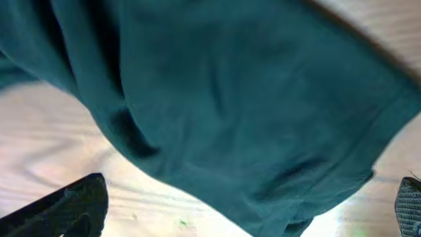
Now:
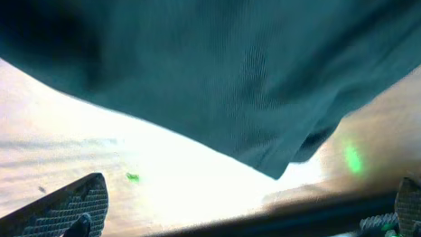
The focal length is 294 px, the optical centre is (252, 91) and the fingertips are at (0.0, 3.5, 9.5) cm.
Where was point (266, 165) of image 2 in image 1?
out of view
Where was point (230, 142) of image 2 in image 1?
[237, 217]
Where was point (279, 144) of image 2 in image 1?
[268, 225]
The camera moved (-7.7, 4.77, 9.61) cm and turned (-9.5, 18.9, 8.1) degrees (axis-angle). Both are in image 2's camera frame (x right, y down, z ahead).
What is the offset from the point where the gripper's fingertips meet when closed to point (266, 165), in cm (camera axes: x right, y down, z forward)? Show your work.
Match in image 1: out of view, so can't triangulate
Depth ≈ 18.5 cm
Right of the camera = (x - centre x) * depth / focal length = (266 - 252) * 18.5 / 294 = 0.9 cm
Down from the camera = (y - centre y) * depth / focal length = (165 - 91) * 18.5 / 294 = 4.7 cm
Offset = (right, down, depth) - fingertips = (0.9, 4.7, 18.5) - (0.0, 3.5, 9.5) = (0.9, 1.2, 9.0) cm
Between the fingers? no
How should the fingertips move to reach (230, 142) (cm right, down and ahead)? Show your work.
Match in image 1: (237, 217)
Lens distortion: small
Corrected for the turn = (237, 217) rotated by (9.5, -18.9, -8.1) degrees = (154, 176)
Parallax in x = 154 - 230 = -76 px
Pixels from centre = 154 - 252 = -98 px
Depth = (focal length * move right - pixels from centre * move ahead) / parallax = (294 * (-7.7) - (-98) * 9.61) / (-76) = (-2263.8 - (-941.78)) / (-76) = -1322.02 / (-76) = 17.4 cm
Right of the camera = (x - centre x) * depth / focal length = (230 - 252) * 17.4 / 294 = -1.3 cm
Down from the camera = (y - centre y) * depth / focal length = (142 - 91) * 17.4 / 294 = 3.0 cm
Offset = (right, down, depth) - fingertips = (-1.3, 3.0, 17.4) - (0.0, 3.5, 9.5) = (-1.3, -0.5, 7.9) cm
Between the fingers? no
